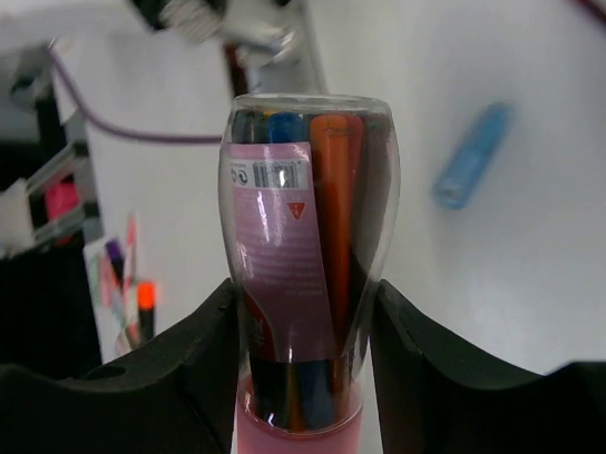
Estimate the distance between the camera and the surface at 279,351. [centimeters] Digits only. -> 11.8
Would you say the surface at 345,180 or the surface at 177,193 is farther from the camera? -> surface at 177,193
What depth does the camera see the surface at 329,199 at (centimeters)? Digits only. -> 10.2
how far away is the surface at 329,199 from the surface at 378,5
[centimeters] Digits only. -> 33.9
Judge whether the surface at 378,5 lies more than 60 cm away from the camera. (yes/no) -> no
Looking at this photo, is the surface at 550,79 or the surface at 205,81 farther from where the picture was taken? -> surface at 205,81
Distance between the surface at 177,193 and the surface at 279,351 please
[centimeters] Digits only. -> 51.5
